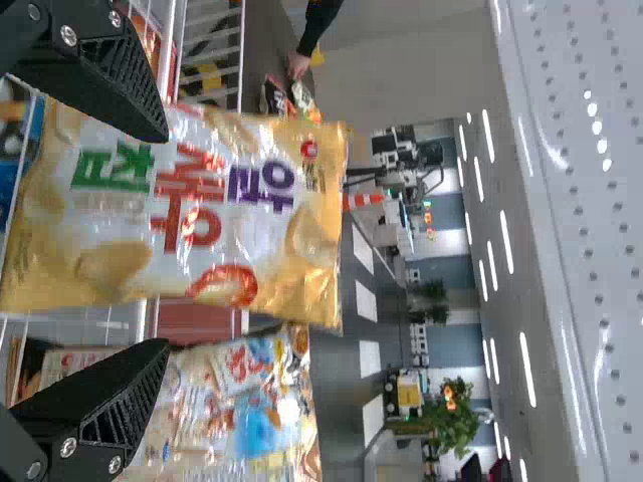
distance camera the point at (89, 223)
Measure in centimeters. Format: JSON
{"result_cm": 26.1}
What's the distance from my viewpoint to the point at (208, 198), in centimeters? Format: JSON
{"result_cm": 28.7}
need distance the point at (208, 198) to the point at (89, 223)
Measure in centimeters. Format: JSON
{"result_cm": 7.9}
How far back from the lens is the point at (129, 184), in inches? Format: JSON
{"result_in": 10.7}
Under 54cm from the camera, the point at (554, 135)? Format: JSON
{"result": true}
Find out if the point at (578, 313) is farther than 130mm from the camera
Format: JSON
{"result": true}
